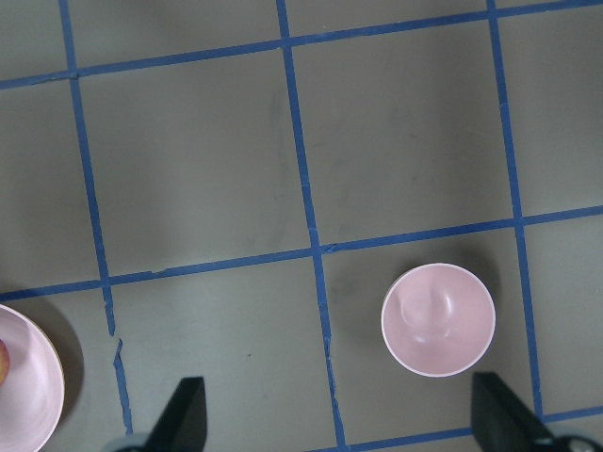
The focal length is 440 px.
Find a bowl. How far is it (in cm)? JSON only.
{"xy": [438, 315], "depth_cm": 50.4}
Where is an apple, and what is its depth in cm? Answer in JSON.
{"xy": [5, 358], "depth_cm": 48.3}
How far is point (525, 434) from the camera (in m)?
0.111
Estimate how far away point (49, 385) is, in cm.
50.0
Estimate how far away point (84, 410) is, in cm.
50.9
